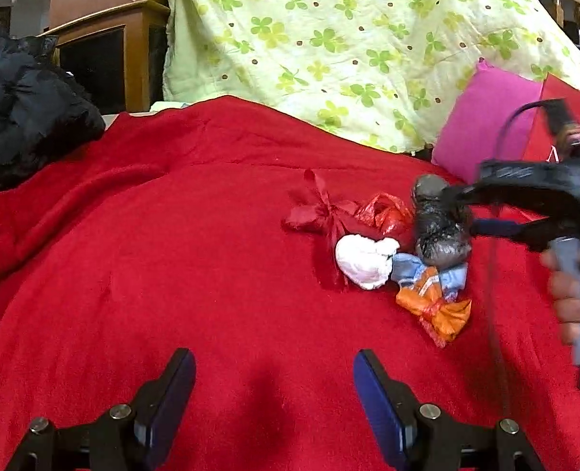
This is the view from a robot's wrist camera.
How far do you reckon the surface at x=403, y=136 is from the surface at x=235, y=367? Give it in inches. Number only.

35.1

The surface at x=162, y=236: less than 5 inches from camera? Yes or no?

no

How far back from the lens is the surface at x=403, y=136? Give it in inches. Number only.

34.0

